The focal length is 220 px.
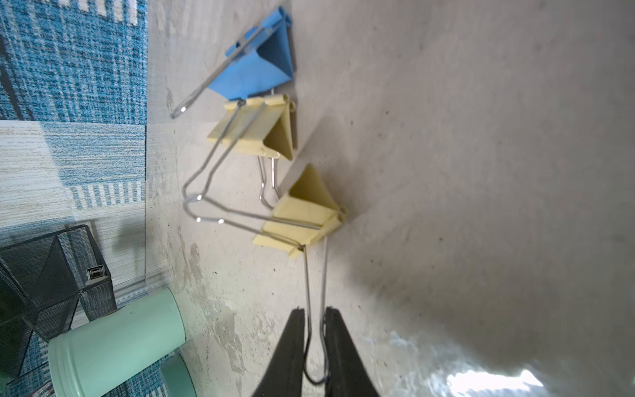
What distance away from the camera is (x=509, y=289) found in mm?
65

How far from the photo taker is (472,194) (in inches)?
2.65

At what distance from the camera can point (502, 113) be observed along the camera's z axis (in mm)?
59

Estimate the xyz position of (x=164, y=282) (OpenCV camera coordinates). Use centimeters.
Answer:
(-31.4, 16.9, 46.8)

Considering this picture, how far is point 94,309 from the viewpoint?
1.472 ft

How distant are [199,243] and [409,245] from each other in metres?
0.24

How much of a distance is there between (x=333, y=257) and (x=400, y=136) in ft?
0.21

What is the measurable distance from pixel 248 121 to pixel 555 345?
13.1 cm

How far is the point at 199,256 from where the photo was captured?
26.2 cm

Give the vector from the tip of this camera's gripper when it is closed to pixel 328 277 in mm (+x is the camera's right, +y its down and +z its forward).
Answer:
(7, -11, 23)

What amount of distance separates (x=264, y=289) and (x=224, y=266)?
2.61 inches

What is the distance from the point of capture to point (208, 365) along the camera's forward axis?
34.2 centimetres

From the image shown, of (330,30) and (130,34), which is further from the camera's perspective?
(130,34)

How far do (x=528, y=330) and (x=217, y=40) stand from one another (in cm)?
20.1

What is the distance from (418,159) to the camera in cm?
7.6

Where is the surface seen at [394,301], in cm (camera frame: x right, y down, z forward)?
(3.4, 4.1, 9.3)

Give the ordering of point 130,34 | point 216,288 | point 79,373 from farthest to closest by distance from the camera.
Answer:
point 79,373 → point 130,34 → point 216,288

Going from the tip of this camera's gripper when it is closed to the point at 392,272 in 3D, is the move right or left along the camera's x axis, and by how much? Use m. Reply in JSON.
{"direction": "right", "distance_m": 0.031}

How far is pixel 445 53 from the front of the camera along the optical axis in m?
0.07

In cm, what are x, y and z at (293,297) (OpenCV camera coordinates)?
(-1.3, 6.1, 14.5)

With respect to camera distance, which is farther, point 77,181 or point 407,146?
point 77,181

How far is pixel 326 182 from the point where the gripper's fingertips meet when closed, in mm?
58

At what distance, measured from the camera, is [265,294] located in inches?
6.66

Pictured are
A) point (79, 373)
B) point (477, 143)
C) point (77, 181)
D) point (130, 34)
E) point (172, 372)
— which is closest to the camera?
point (477, 143)

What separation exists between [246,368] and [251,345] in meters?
0.04

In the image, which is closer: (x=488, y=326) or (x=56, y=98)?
(x=488, y=326)

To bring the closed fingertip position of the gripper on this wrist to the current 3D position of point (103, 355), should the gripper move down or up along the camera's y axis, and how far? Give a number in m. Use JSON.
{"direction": "down", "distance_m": 0.174}
